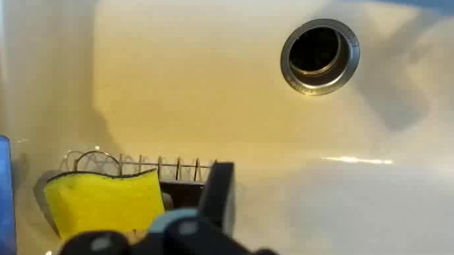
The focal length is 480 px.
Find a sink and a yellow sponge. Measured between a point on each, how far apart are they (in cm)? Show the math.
Sink: at (308, 140), depth ≈ 73.5 cm
Yellow sponge: at (104, 202), depth ≈ 54.1 cm
Gap in the image plane ≈ 25.1 cm
Depth gap = 73.5 − 54.1 = 19.4 cm
Distance = √(gap in the image plane² + depth gap²) = √(25.1² + 19.4²) = 31.7 cm
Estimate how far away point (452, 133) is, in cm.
77.5
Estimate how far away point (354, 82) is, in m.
0.702
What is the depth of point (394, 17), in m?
0.653
